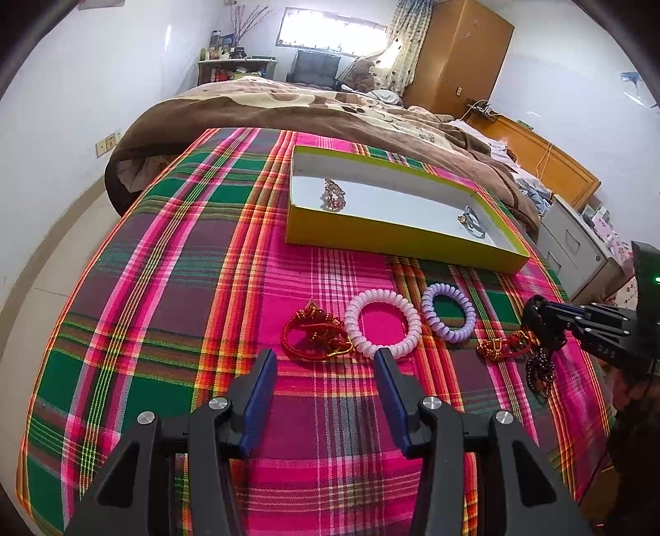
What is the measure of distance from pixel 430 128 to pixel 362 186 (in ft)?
3.761

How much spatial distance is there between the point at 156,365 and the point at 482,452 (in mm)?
154

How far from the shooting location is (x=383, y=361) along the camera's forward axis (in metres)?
0.106

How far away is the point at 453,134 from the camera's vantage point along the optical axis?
1.122m

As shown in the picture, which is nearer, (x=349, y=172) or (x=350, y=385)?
(x=350, y=385)

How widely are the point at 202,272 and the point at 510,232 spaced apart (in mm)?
348

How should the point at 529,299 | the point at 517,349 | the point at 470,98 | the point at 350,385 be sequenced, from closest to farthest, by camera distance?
the point at 350,385 < the point at 517,349 < the point at 529,299 < the point at 470,98

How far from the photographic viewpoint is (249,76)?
123.3cm

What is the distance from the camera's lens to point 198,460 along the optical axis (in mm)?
49

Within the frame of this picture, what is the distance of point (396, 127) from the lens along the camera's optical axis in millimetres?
911

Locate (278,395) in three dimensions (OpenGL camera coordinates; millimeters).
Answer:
(-25, -55, -120)

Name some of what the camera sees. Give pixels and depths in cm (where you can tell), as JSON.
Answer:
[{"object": "beaded bracelet", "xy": [334, 194]}, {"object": "brown blanket", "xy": [289, 103]}, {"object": "red cord bracelet", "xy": [314, 334]}, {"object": "yellow-sided box", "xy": [396, 239], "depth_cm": 19.8}, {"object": "purple coil bracelet", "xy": [450, 311]}, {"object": "plaid cloth", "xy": [165, 289], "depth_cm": 14.2}]

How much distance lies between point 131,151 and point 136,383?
791 mm

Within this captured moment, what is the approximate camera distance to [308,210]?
0.559 feet

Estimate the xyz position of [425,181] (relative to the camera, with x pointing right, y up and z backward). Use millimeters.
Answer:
(136, 148, -311)

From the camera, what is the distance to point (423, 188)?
315 mm

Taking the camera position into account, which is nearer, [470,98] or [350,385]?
[350,385]

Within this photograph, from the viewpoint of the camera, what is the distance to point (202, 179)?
23.2 cm
